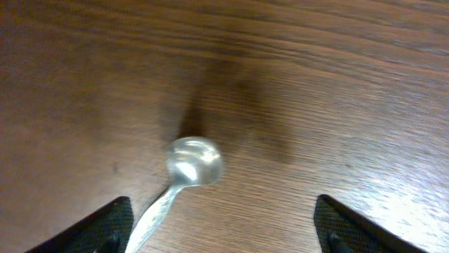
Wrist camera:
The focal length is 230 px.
The approach-axis offset between the TCP and the small spoon at 195,165 is 0.020 metres.
To center the small spoon at 195,165 on the tool axis, the gripper moves 0.014 metres to the left and 0.007 metres up.
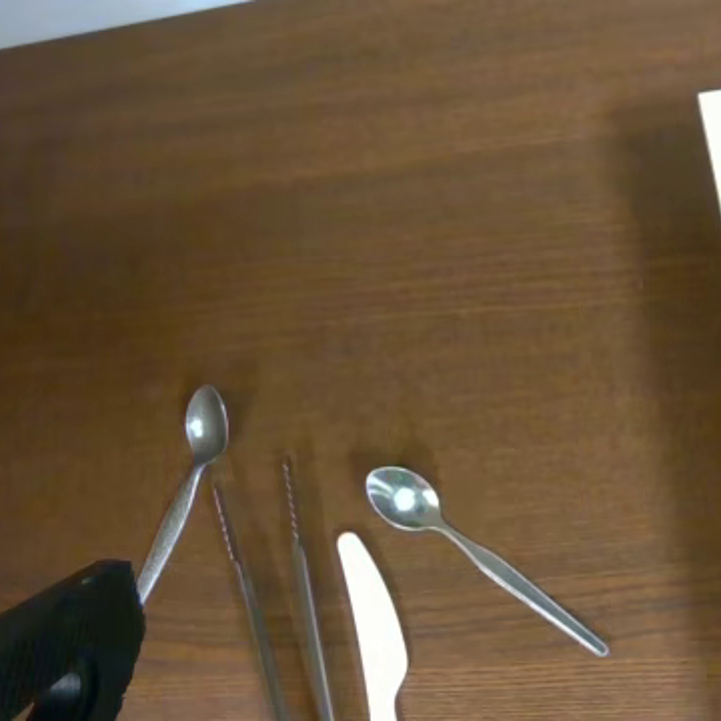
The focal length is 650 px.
The approach-axis offset between the TCP and the small spoon at 399,491 is 0.198 metres.
To center the utensil at 377,623 on the tool axis, the gripper moves 0.038 metres to the left and 0.187 metres down.
